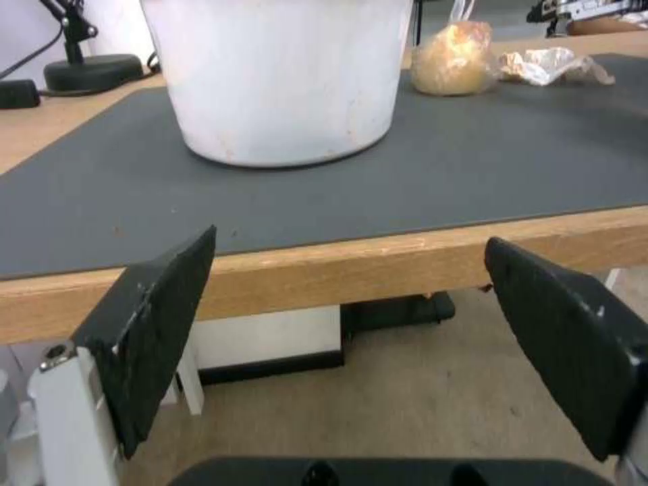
Q1. between the bowl at (280, 73) and the knotted bag at (452, 58) which is further from camera
A1. knotted bag

Q2. Please report the distance between the lens and the tissue at (549, 65). Report lengths in meters.
A2. 0.402

Q3. Camera-to-surface at (317, 65) range in meters?
A3. 0.197

Q4. What is the distance between the camera and the surface at (137, 166) in meters?
A4. 0.249

Q5. Depth-wise, how much farther is the surface at (18, 148) than the surface at (106, 206) in meters?
A5. 0.090

